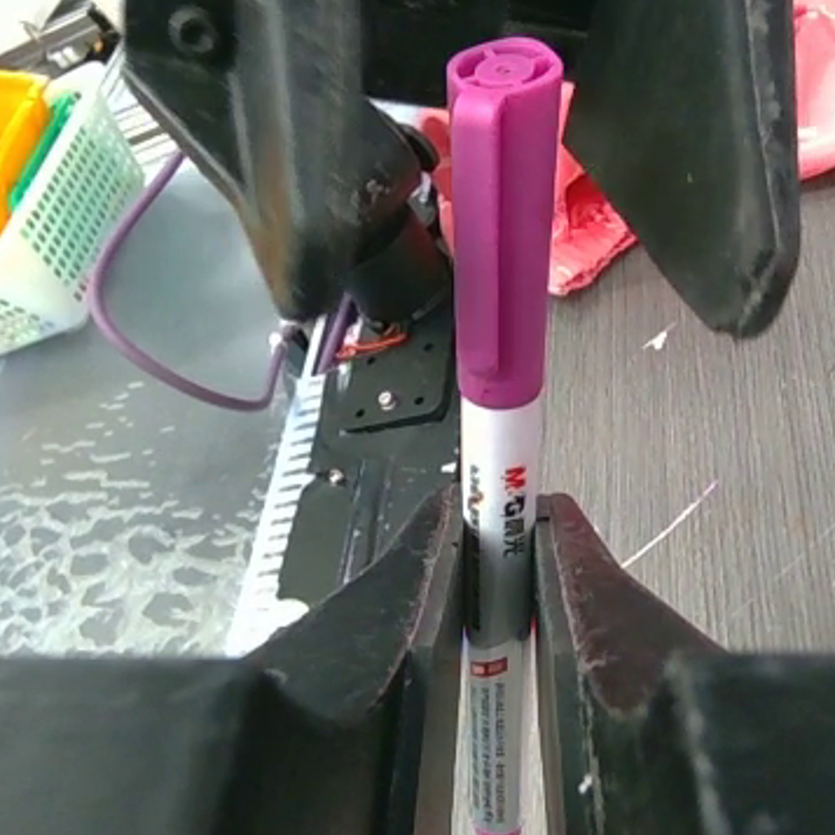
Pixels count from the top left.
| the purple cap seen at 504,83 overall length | 4 cm. |
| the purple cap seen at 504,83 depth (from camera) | 9 cm. |
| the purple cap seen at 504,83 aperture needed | 1 cm. |
